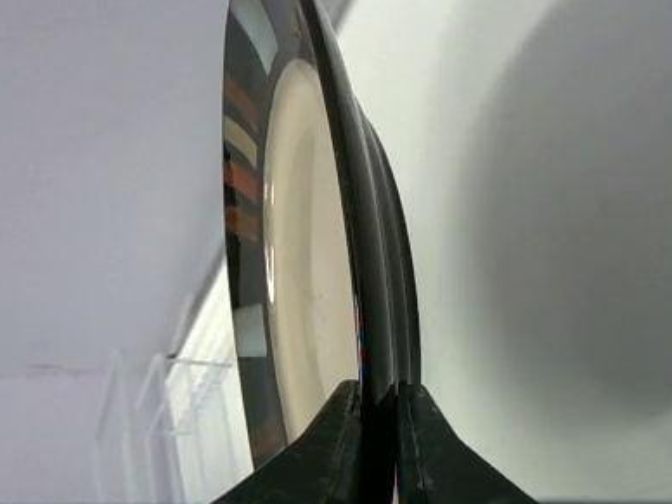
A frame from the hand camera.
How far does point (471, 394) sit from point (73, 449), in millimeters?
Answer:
813 mm
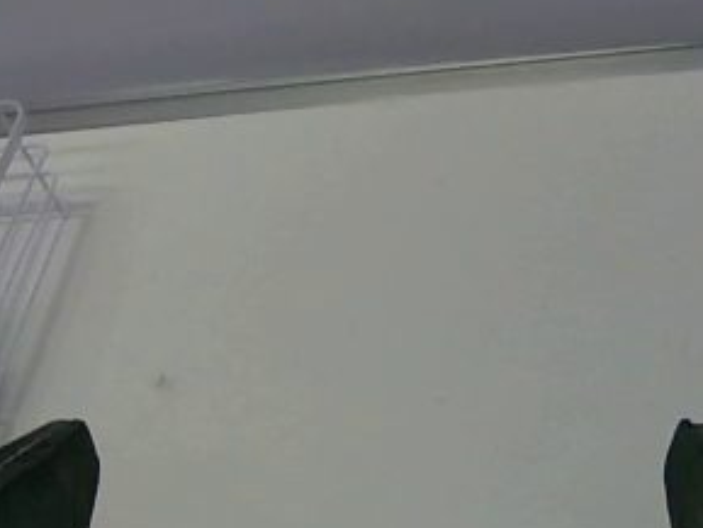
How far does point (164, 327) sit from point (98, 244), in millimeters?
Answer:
117 mm
